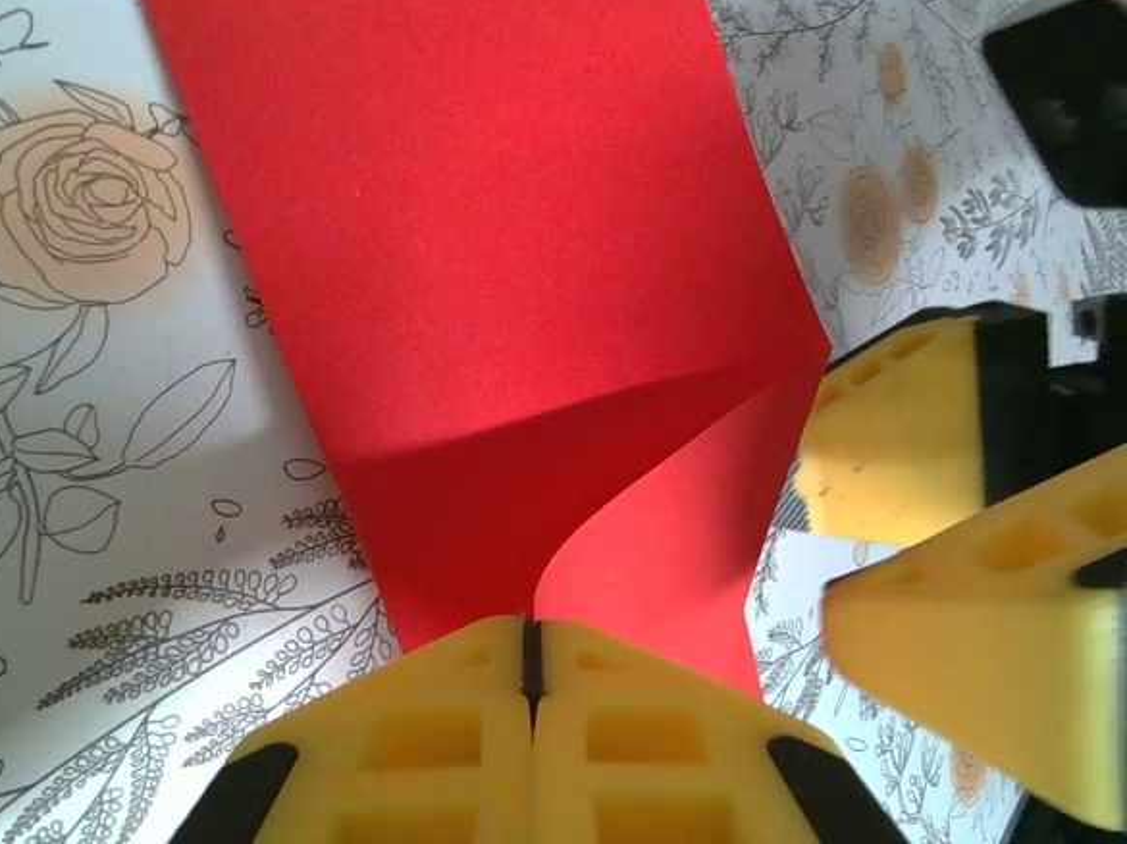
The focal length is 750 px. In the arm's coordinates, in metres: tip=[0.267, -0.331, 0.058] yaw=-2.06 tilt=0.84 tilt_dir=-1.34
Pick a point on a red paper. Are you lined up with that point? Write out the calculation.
Red paper: pixel (474, 209)
Spot straight below the gripper: (382, 605)
Error right in the image ≈ 0.014 m
Error up in the image ≈ 0.067 m
Image right, in the arm's axes = (cos(yaw), sin(yaw)) = (cos(-2.06), sin(-2.06)) = (-0.470, -0.883)
Image up, in the arm's axes = (-sin(yaw), cos(yaw)) = (0.883, -0.470)
Move = error right × image right + error up × image up = 0.014 × (-0.470, -0.883) + 0.067 × (0.883, -0.470) = (0.053, -0.044) m
Target = tip + move = (0.267, -0.331) + (0.053, -0.044) = (0.320, -0.375) m
Length of the move = √(0.053² + (-0.044)²) = 0.069 m
Lined up (within 0.02 m)? 0.069 ≥ 0.02, so no
